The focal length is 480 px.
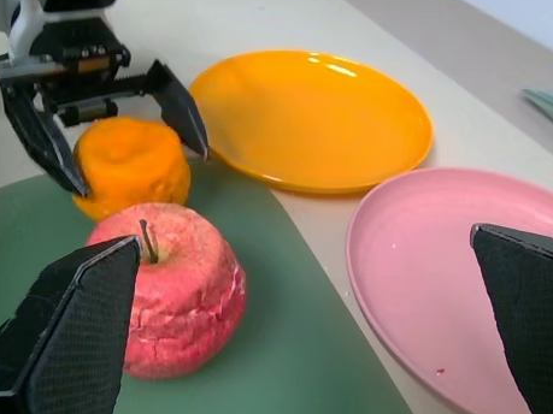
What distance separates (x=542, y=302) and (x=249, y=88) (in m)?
0.383

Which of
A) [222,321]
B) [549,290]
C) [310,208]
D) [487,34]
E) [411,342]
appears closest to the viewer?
[549,290]

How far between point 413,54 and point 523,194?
10.34 inches

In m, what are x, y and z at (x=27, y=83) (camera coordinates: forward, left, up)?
(0.252, 0.134, 0.067)

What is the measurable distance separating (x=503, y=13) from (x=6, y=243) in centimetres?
63.3

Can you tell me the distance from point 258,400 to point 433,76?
411 mm

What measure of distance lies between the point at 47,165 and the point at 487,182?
294 mm

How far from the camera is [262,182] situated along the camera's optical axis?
33.6cm

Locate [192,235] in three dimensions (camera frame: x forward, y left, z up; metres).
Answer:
(0.210, 0.037, -0.013)

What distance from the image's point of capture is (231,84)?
1.413 feet

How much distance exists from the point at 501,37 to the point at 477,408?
1.779ft

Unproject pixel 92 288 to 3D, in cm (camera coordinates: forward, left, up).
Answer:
(7.4, 2.9, -1.3)

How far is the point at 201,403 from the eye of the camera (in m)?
0.217

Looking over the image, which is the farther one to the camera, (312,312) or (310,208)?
(310,208)

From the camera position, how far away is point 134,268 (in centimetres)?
9.5

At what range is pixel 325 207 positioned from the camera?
1.086 ft

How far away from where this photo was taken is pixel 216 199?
1.047ft

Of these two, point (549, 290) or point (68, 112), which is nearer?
point (549, 290)

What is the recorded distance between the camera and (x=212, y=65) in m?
0.439

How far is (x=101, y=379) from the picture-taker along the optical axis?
0.247 feet

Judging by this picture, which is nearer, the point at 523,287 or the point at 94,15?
the point at 523,287

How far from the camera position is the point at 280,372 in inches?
9.25

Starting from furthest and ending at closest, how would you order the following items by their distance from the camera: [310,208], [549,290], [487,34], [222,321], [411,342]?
[487,34] → [310,208] → [411,342] → [222,321] → [549,290]
